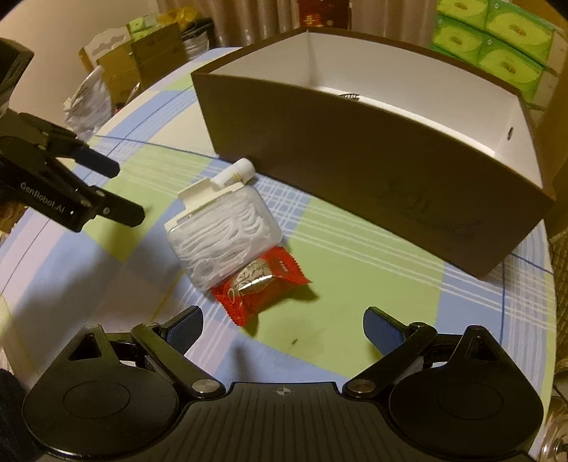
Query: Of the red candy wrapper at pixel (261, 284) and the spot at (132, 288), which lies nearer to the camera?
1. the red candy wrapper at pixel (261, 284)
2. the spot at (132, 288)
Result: 1
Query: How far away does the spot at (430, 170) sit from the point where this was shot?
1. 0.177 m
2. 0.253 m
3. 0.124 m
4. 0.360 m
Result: 1
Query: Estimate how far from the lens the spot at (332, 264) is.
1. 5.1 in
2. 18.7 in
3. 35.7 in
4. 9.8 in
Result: 4
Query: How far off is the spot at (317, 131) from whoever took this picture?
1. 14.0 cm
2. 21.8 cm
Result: 2
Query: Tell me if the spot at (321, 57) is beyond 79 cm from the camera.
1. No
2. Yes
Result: 1
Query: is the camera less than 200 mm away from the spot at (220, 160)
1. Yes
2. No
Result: 2
